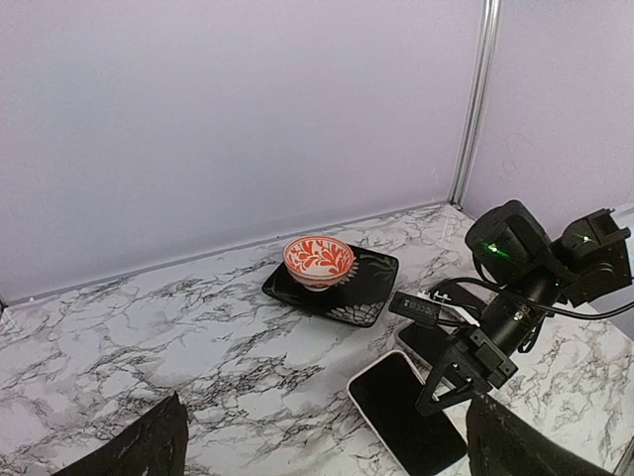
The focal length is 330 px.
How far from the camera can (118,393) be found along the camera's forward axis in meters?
0.36

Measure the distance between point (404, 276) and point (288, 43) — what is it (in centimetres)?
48.0

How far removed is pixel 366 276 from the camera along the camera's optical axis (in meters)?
0.59

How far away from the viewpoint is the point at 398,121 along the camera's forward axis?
2.364 feet

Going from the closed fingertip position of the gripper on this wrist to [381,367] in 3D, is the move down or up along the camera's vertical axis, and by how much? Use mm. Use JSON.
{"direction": "down", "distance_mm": 87}

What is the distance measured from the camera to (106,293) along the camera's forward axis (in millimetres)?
522

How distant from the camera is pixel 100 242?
539 millimetres

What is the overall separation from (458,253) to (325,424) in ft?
1.56

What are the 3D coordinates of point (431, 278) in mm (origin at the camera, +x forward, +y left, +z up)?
(611, -205, -63)

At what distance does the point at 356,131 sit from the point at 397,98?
0.13m

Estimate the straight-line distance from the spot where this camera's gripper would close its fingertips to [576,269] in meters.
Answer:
0.29

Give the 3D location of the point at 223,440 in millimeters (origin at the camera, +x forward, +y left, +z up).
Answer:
(335, 117, -230)

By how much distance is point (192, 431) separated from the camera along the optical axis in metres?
0.34

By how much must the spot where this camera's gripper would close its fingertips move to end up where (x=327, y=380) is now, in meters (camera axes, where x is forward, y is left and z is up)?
(0.328, -0.005, -0.127)

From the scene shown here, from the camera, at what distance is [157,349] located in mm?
436

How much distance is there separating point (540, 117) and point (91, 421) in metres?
1.03

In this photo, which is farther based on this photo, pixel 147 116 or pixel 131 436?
pixel 147 116

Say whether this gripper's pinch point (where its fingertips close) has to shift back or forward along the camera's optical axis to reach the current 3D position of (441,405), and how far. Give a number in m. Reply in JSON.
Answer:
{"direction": "forward", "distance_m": 0.208}

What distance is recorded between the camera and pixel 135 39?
404 millimetres

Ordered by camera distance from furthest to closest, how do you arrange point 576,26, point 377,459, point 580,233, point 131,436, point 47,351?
point 576,26 > point 47,351 > point 377,459 > point 580,233 > point 131,436

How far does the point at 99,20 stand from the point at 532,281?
67.5 cm

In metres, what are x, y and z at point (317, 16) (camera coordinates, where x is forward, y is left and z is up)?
(0.517, 0.011, 0.419)

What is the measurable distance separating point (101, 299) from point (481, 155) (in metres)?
0.97

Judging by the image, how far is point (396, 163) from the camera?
781 millimetres

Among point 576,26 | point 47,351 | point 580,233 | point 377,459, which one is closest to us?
point 580,233

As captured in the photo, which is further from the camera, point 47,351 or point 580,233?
point 47,351

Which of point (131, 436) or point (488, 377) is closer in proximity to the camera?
point (131, 436)
